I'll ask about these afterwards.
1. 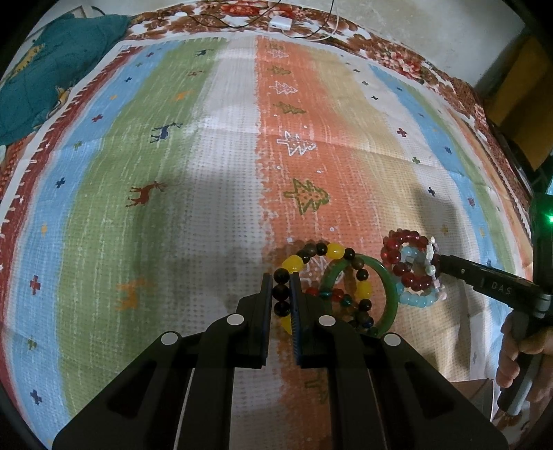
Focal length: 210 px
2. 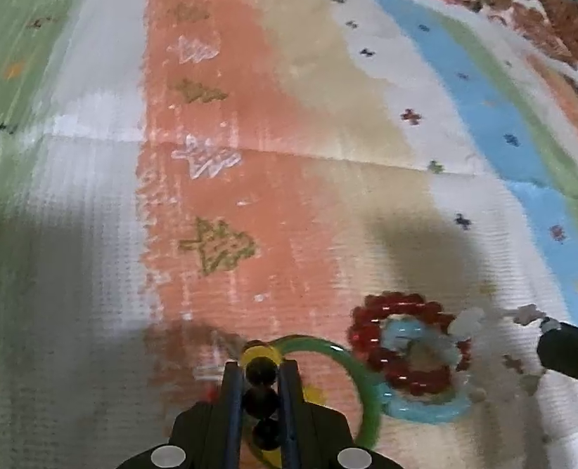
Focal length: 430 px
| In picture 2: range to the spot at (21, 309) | 17.3 cm |
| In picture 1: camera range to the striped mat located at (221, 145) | 19.1 cm |
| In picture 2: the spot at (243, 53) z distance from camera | 35.8 cm |
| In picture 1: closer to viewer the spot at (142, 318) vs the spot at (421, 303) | The spot at (142, 318) |
